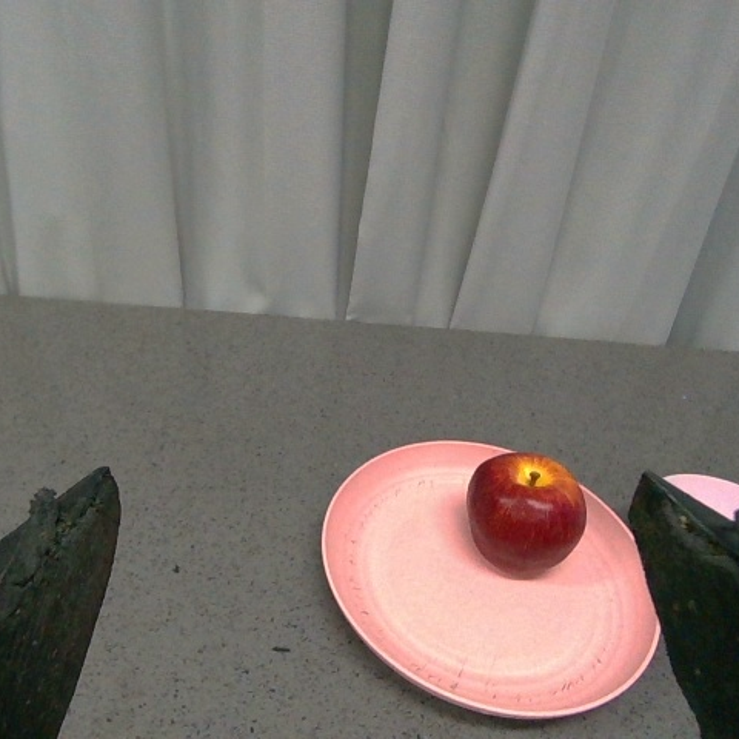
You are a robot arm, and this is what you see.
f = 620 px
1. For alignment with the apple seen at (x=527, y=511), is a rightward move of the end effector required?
Yes.
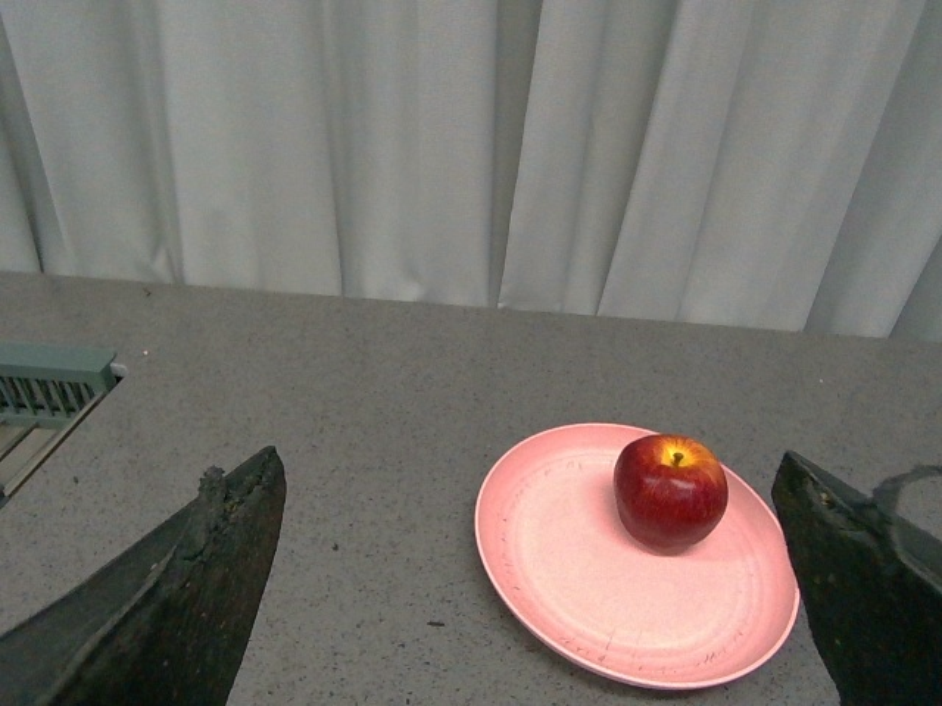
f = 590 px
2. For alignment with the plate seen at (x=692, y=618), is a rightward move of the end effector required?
Yes.
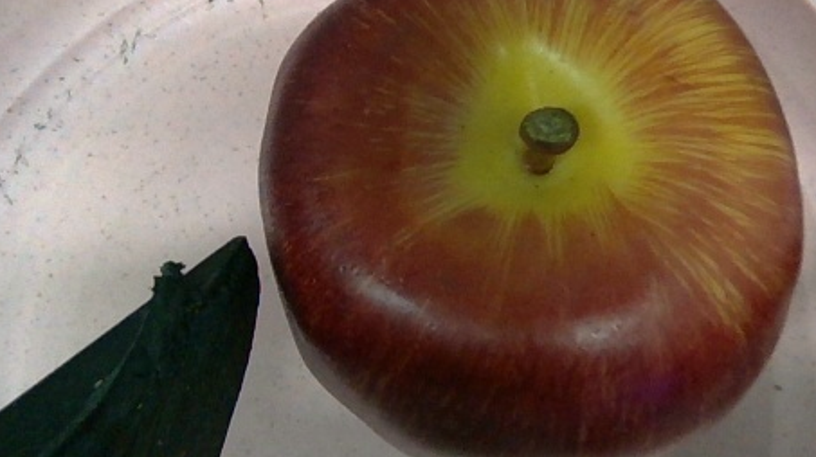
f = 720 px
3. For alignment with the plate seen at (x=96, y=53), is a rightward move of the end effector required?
No.
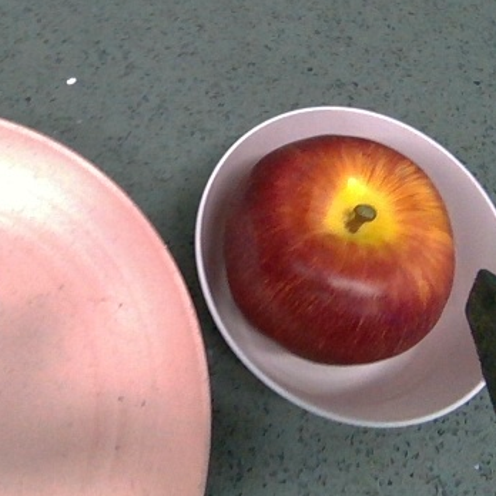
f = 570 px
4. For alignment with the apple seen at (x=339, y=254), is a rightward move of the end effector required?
Yes.
